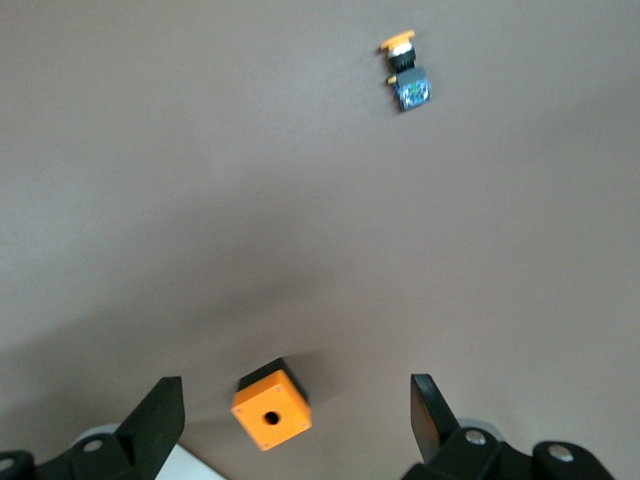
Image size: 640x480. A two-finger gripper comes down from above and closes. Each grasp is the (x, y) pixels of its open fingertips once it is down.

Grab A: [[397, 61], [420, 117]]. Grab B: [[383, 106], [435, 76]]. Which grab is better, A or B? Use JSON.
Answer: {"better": "B", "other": "finger_hits_object"}

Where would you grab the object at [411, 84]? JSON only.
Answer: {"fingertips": [[378, 84], [425, 63]]}

